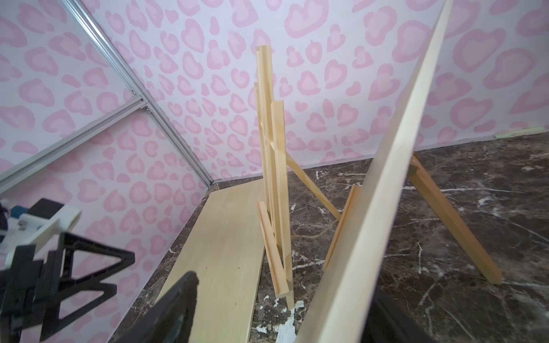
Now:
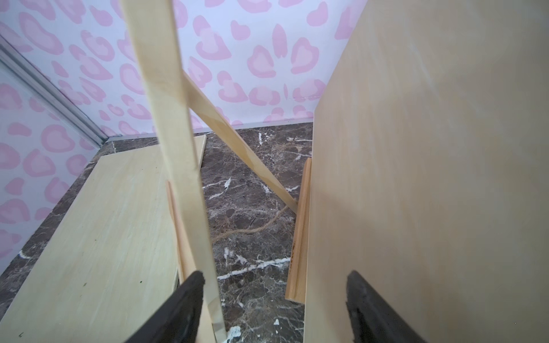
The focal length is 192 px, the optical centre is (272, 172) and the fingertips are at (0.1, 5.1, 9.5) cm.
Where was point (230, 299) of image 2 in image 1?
[296, 283]
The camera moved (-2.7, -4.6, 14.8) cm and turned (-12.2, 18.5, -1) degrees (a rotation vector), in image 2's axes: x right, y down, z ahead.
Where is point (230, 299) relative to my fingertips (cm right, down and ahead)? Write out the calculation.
In image 1: (296, 283)
Lens distortion: small
Without the rotation = (296, 283) rotated by (12.2, -18.5, 1) degrees = (232, 234)
Disparity in y = 234 - 299 = -65 px
Pixels from centre = 234 - 172 = 62 px
Depth = (focal length * move down - pixels from centre * move ahead) / disparity = (192 * (-4.6) - 62 * 14.8) / (-65) = (-883.2 - 917.6) / (-65) = -1800.8 / (-65) = 27.7 cm
Right of the camera ≈ -6.1 cm
Down from the camera ≈ 17.1 cm
Offset = (right, down, depth) - fingertips = (-6.1, 17.1, 27.7) - (0.1, 5.1, 9.5) = (-6.2, 12.0, 18.2) cm
Between the fingers? no
